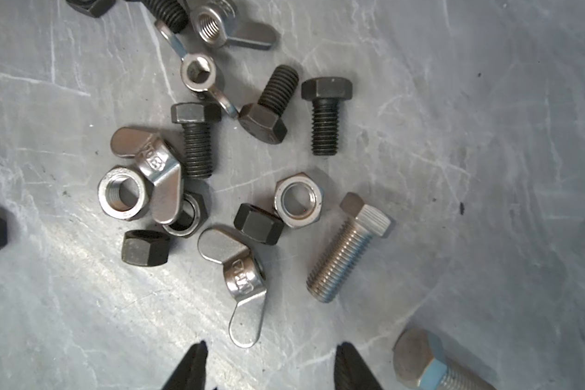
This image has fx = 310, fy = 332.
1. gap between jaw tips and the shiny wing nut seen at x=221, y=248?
71 mm
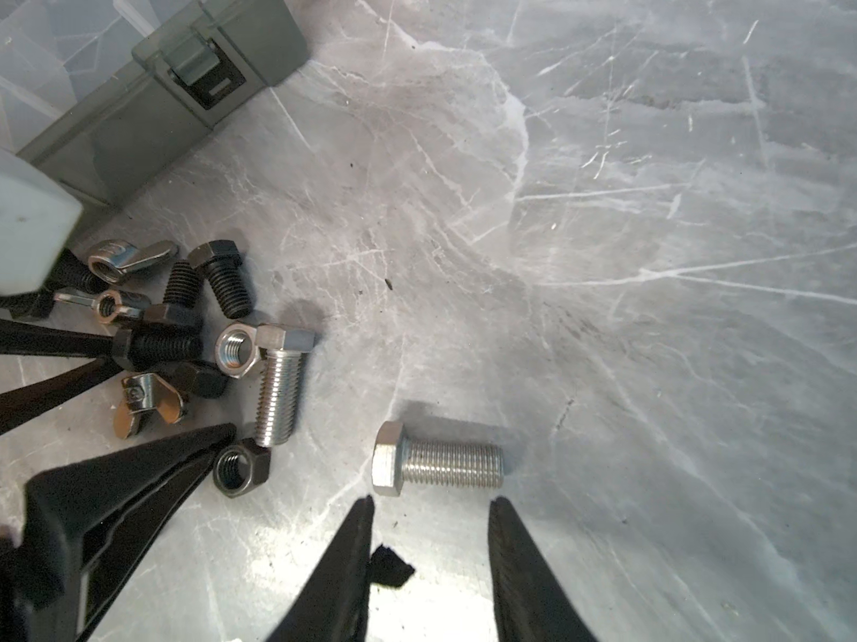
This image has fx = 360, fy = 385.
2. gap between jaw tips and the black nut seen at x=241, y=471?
114 mm
